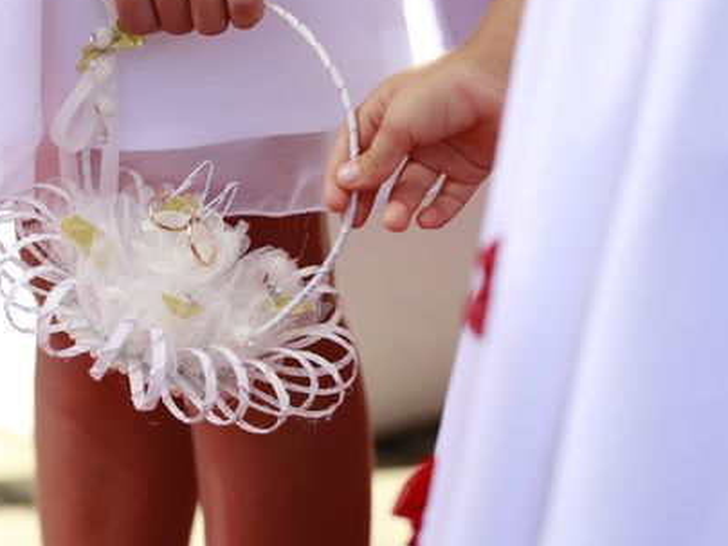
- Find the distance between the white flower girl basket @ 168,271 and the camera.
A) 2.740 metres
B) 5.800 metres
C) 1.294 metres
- C
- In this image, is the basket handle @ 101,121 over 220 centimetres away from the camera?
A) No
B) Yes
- A
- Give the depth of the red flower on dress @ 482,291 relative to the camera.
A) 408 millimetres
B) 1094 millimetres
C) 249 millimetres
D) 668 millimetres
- B
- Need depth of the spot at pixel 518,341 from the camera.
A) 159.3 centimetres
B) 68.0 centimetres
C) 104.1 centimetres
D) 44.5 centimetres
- C
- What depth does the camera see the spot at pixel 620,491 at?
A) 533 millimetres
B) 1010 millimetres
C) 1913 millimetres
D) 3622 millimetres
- B
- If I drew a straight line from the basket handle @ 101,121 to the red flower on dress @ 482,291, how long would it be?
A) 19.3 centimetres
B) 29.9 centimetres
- B
